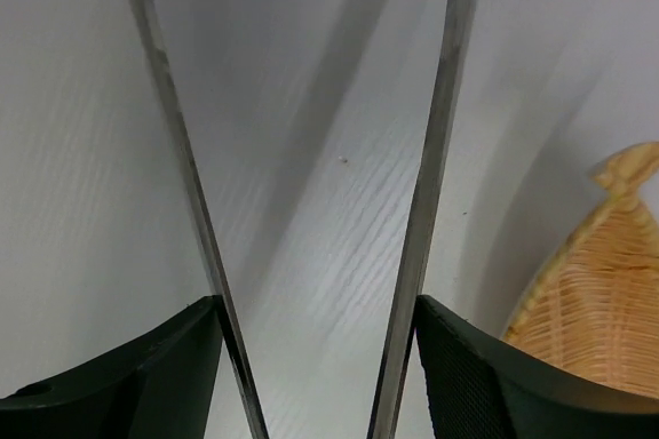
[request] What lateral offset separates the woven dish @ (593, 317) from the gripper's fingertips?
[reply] Right by 15.1 centimeters.
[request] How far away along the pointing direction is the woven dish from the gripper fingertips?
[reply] Around 4.7 centimeters.
